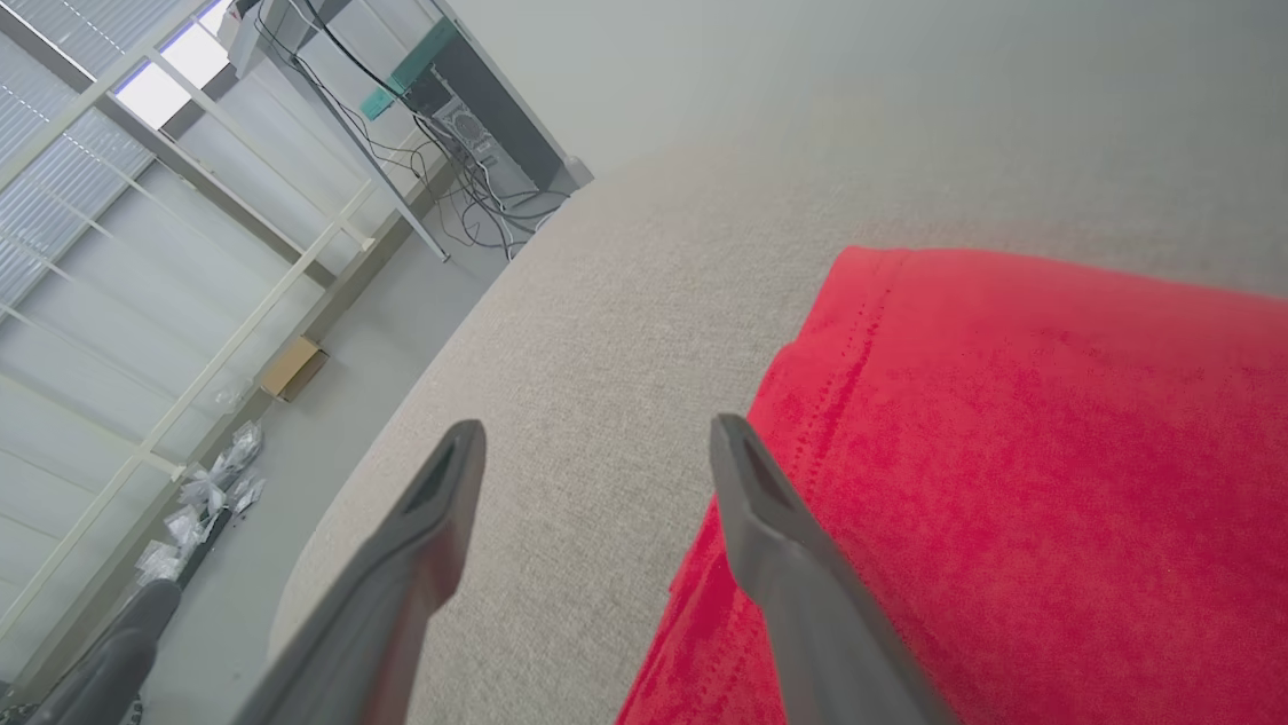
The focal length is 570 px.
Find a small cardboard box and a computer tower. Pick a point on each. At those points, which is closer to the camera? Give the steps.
Small cardboard box: at (293, 367), depth ≈ 171.2 cm
Computer tower: at (477, 143), depth ≈ 137.0 cm
Compare the depths: 137.0 < 171.2
Closer to the camera: computer tower
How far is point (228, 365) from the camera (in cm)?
181.5
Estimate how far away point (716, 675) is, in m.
0.126
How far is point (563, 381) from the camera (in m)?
0.297
